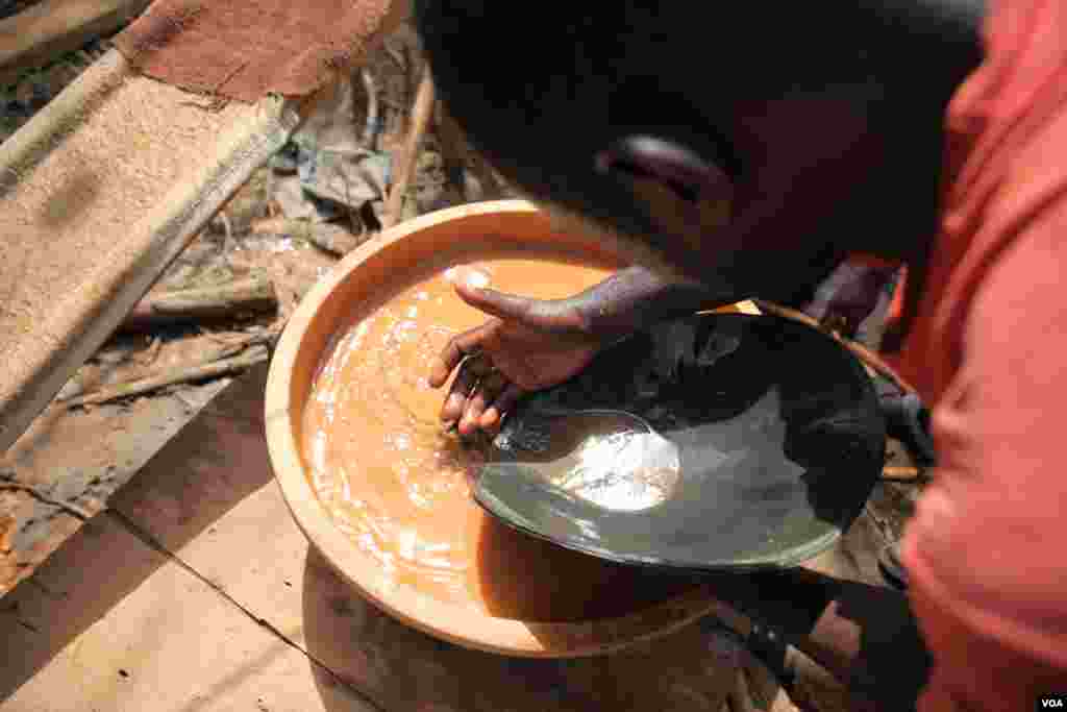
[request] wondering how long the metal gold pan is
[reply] ~34.0 centimetres.
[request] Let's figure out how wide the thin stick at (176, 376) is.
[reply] ~1.5 centimetres.
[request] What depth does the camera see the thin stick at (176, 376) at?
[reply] ~120.6 centimetres.
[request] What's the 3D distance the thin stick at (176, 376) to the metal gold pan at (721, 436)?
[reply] ~64.3 centimetres.
